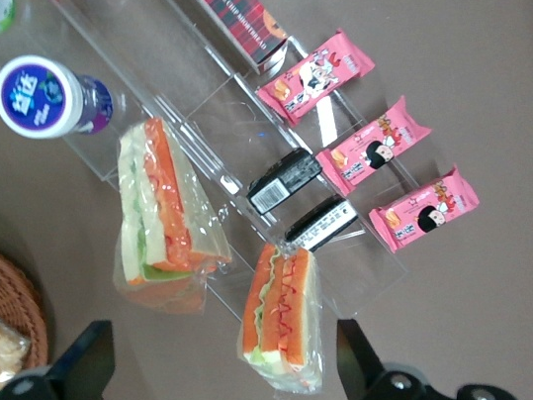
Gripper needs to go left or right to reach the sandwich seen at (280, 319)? right
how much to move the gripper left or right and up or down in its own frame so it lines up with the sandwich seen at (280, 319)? right by 0.030 metres, then down by 0.056 metres
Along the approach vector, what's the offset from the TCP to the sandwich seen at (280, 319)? 0.119 metres
